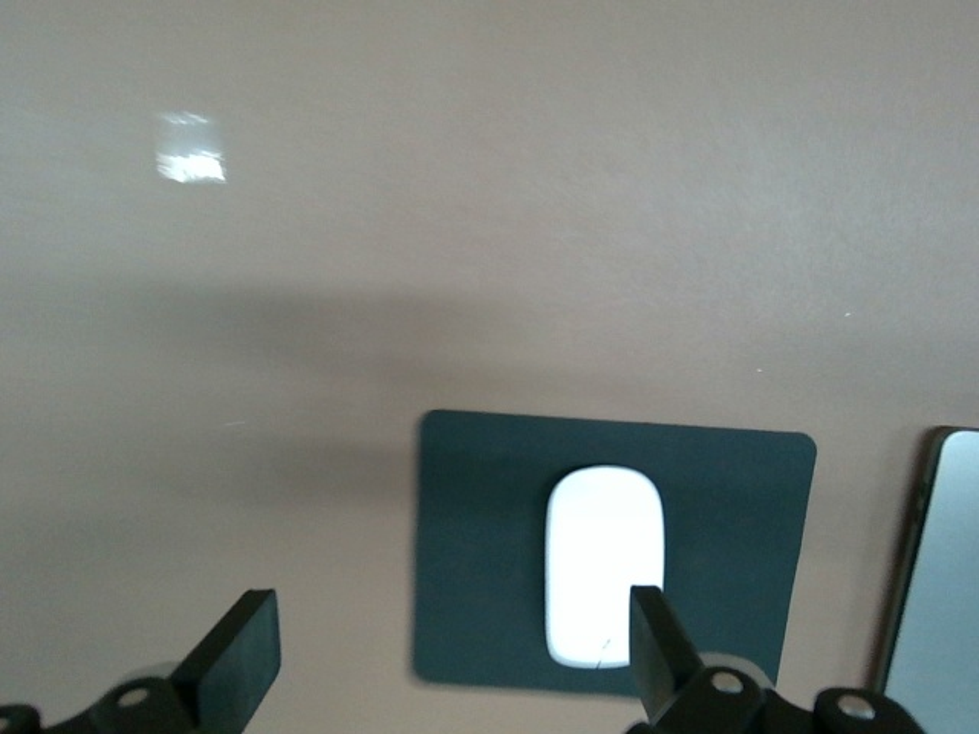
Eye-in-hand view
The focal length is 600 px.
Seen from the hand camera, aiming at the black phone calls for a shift down.
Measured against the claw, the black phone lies right.
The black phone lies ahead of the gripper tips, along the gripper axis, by 146 mm.
